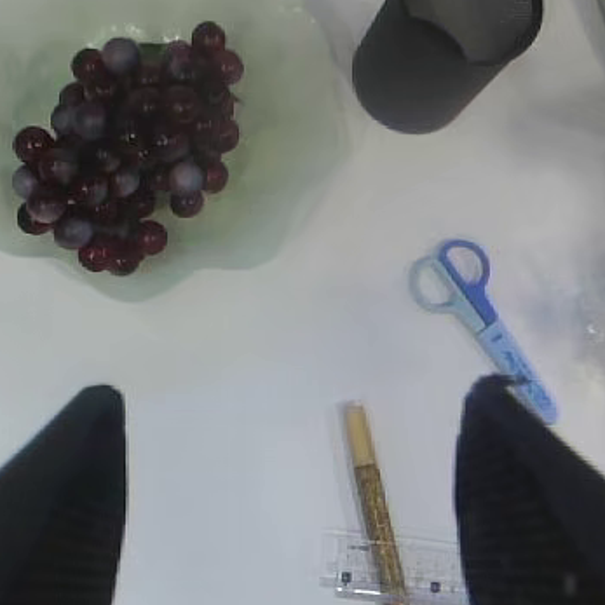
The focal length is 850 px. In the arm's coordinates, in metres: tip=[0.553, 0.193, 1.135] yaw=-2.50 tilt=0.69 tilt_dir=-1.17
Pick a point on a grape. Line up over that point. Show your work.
Grape: pixel (30, 142)
Going straight down, the gripper lands at: (148, 467)
Error right in the image ≈ -0.070 m
Error up in the image ≈ 0.151 m
Image right, in the arm's axes = (cos(yaw), sin(yaw)) = (cos(-2.50), sin(-2.50)) = (-0.801, -0.598)
Image up, in the arm's axes = (-sin(yaw), cos(yaw)) = (0.598, -0.801)
Move = error right × image right + error up × image up = -0.070 × (-0.801, -0.598) + 0.151 × (0.598, -0.801) = (0.146, -0.079) m
New position = tip + move = (0.553, 0.193) + (0.146, -0.079) = (0.699, 0.114) m
Length of the move = √(0.146² + (-0.079)²) = 0.166 m
Lined up to begin with (within 0.02 m)? 0.166 ≥ 0.02, so no
